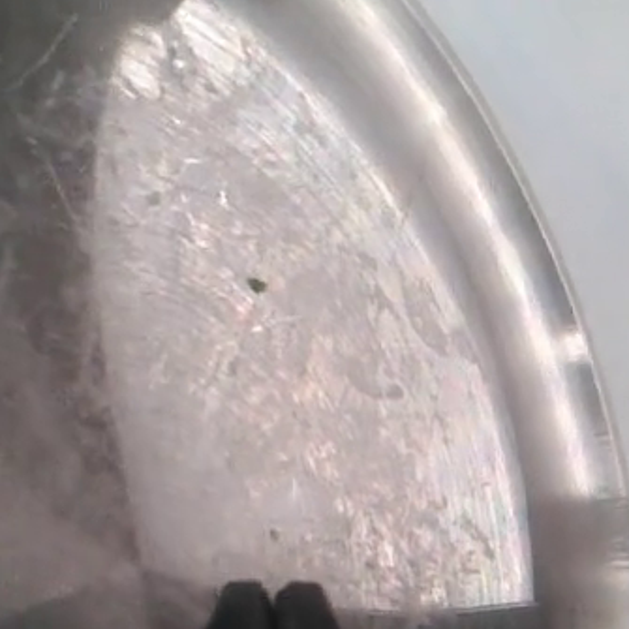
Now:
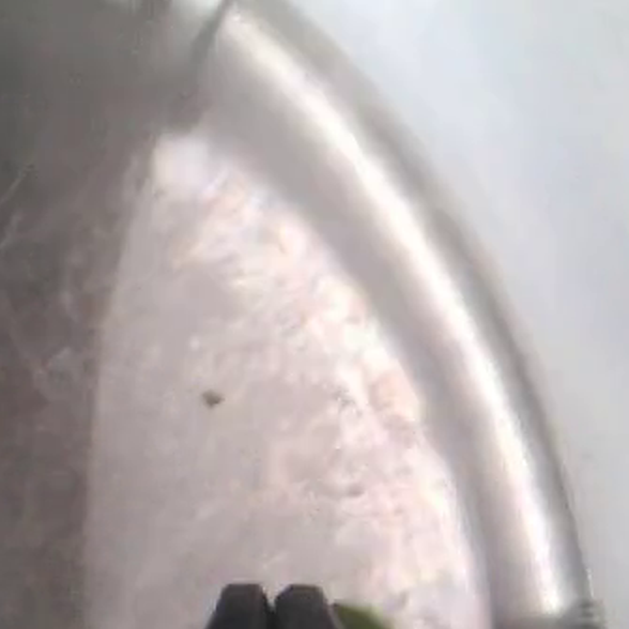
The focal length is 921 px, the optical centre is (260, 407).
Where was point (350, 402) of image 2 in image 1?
[390, 314]
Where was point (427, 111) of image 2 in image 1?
[460, 8]
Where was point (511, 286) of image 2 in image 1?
[543, 202]
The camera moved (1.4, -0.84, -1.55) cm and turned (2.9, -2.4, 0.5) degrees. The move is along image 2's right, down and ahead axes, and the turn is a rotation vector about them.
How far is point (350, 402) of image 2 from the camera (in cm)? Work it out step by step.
Match in image 1: (390, 314)
Lens distortion: small
With the camera's turn undone = (390, 314) rotated by (-2.9, 2.4, -0.5) degrees = (428, 359)
Parallax in x = 428 - 350 = 78 px
Pixels from centre = 428 - 260 = 168 px
Depth = (focal length × move right - pixels from centre × move ahead) / parallax = (921 × 1.4 - 168 × (-1.55)) / 78 = (1289.4 - (-260.4)) / 78 = 1549.8 / 78 = 19.9 cm
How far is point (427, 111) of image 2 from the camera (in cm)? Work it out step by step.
Match in image 1: (460, 8)
Lens distortion: small
With the camera's turn undone = (460, 8) rotated by (-2.9, 2.4, -0.5) degrees = (493, 57)
Parallax in x = 493 - 427 = 66 px
Pixels from centre = 493 - 260 = 233 px
Depth = (focal length × move right - pixels from centre × move ahead) / parallax = (921 × 1.4 - 233 × (-1.55)) / 66 = (1289.4 - (-361.15)) / 66 = 1650.55 / 66 = 25.0 cm
